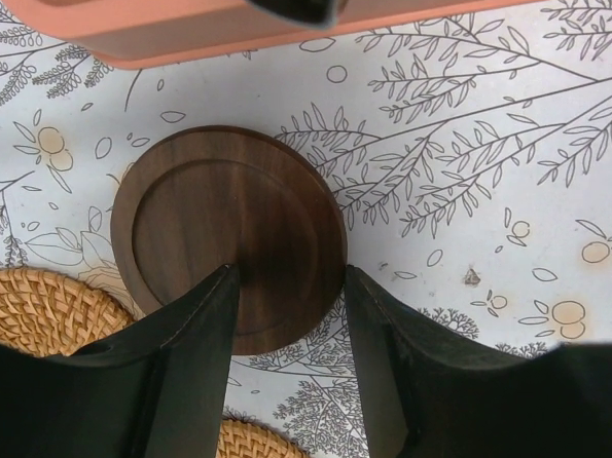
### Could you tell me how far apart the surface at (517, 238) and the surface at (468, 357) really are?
89 millimeters

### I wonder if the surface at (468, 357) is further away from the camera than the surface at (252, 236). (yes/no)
no

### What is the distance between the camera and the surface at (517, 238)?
141 millimeters

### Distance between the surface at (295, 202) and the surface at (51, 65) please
101 millimeters

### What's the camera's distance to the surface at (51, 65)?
140 millimeters

